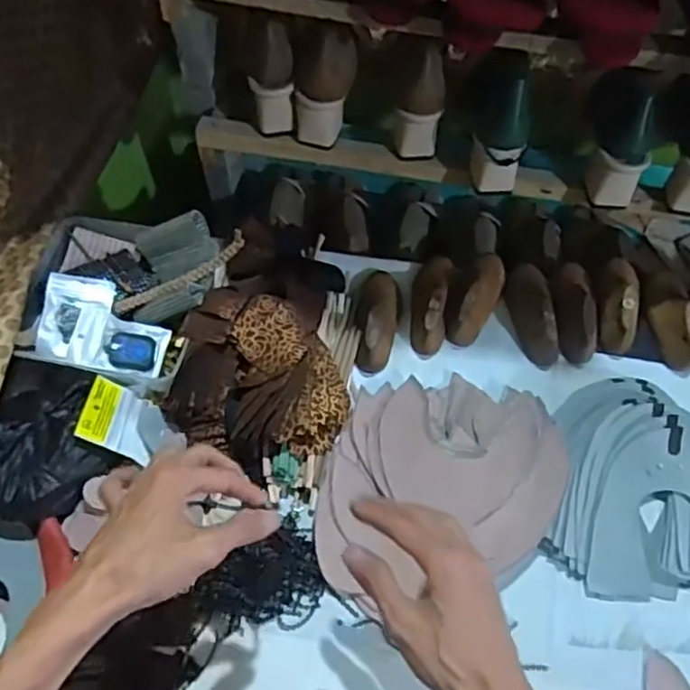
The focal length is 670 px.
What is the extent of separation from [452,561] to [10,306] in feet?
1.798

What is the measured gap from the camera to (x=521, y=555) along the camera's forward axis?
0.661 m

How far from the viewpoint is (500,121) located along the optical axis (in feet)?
2.330

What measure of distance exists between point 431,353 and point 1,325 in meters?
0.477

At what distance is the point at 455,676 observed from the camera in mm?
403

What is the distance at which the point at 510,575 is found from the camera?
2.163ft

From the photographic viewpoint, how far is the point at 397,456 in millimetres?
698

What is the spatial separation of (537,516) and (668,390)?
0.757 ft

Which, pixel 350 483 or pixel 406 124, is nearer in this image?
pixel 350 483

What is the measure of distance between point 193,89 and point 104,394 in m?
0.414

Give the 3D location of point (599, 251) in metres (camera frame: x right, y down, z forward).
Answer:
(0.357, -0.131, 0.944)

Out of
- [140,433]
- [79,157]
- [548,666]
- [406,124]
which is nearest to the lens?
[548,666]

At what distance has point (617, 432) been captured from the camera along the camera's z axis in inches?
26.51

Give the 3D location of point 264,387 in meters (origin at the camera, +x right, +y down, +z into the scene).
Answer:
(-0.083, 0.044, 0.689)

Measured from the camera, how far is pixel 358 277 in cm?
83.2

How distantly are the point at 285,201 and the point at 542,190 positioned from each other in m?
0.355

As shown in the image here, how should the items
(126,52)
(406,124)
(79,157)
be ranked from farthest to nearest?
(126,52)
(79,157)
(406,124)

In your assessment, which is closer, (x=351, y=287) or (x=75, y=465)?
(x=75, y=465)

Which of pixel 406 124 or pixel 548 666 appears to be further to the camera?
pixel 406 124

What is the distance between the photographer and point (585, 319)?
776 mm

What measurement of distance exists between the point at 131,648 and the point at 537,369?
521 millimetres

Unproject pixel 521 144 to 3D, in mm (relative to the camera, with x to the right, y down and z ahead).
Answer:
(189, -214, 720)

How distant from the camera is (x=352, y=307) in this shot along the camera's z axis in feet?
2.661
